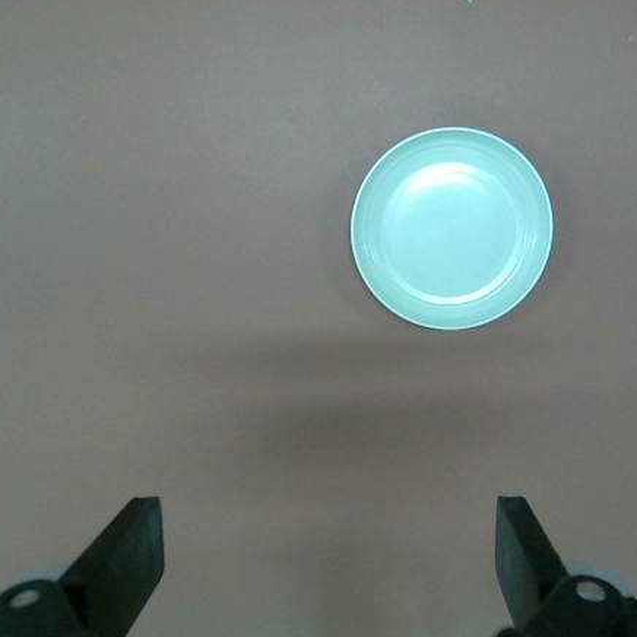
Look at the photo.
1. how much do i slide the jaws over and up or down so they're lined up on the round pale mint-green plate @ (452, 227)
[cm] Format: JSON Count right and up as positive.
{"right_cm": 9.6, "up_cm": 9.5}
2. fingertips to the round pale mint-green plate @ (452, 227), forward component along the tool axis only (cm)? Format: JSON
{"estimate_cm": 41.8}
